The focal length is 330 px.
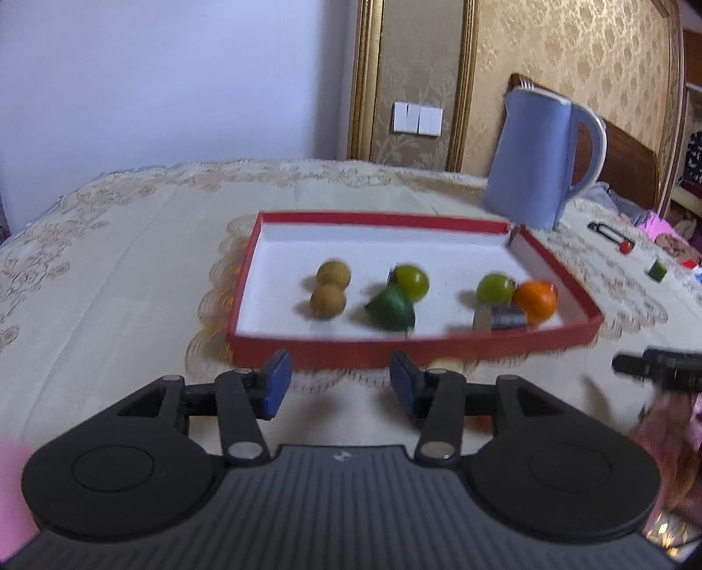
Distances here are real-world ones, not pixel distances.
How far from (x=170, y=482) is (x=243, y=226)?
1.175 feet

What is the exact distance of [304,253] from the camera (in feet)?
1.077

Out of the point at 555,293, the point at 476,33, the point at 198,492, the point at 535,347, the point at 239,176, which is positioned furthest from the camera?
the point at 476,33

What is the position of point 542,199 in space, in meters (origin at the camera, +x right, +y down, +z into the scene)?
(0.324, -0.126, 0.449)

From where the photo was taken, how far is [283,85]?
2.656ft

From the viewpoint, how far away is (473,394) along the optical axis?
95 mm

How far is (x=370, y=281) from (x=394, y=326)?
0.071 meters

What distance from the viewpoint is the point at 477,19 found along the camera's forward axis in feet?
2.393

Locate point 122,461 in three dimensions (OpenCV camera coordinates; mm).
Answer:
(-45, 37, 47)

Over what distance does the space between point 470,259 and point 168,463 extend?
0.350 metres

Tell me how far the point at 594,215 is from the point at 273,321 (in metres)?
0.787

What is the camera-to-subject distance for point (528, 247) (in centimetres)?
34.8

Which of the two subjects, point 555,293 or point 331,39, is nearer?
point 555,293

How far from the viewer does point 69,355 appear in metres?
0.182

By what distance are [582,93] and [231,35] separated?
149.9 centimetres

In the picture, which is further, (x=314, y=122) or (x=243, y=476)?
(x=314, y=122)

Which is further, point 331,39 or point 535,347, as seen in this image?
point 331,39

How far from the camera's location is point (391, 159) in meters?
0.944

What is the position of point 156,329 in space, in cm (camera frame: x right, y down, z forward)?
(-14.3, 4.0, 22.1)

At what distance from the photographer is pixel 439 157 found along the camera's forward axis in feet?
3.220

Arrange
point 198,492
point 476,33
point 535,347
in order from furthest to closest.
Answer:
point 476,33 → point 535,347 → point 198,492

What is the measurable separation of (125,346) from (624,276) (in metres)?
0.617

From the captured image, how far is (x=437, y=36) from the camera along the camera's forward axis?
29.82 inches
